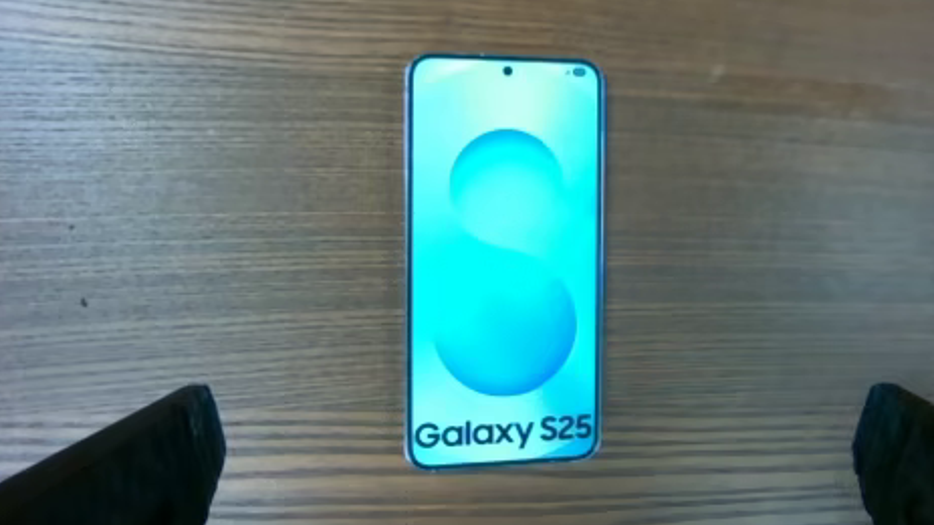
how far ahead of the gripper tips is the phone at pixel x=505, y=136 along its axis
144 mm
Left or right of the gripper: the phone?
Left
